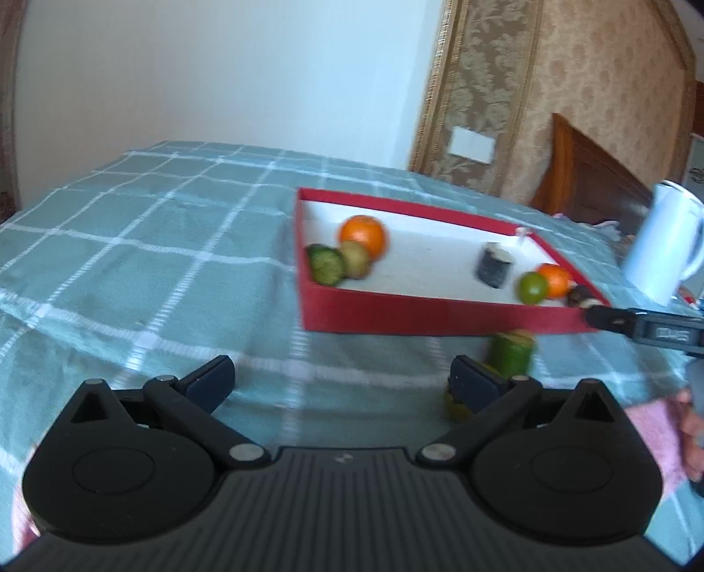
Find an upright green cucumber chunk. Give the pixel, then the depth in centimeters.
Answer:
(513,354), 17.1 centimeters

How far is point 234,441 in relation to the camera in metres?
0.065

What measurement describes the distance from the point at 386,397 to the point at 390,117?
0.914 metres

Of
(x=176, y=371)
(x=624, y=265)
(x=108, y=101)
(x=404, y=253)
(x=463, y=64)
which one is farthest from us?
(x=463, y=64)

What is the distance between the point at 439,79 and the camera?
0.768m

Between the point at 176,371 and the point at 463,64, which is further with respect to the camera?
the point at 463,64

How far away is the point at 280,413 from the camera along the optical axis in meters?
0.144

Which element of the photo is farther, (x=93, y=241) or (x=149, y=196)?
(x=149, y=196)

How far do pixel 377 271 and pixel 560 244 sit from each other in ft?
1.506

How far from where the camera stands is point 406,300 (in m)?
0.192

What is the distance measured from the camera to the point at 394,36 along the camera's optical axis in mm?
749

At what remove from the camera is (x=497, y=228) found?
400mm

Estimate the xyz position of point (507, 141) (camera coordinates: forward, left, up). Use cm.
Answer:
(95.0, -56.7, 47.0)

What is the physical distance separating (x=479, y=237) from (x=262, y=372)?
33.5 cm

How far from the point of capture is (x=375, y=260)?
287 millimetres

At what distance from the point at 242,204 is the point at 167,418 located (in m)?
0.315

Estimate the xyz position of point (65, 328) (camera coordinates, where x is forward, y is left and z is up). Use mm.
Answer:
(145, 169, -31)

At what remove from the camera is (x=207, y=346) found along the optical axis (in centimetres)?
16.9

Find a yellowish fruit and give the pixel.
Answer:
(456, 403)
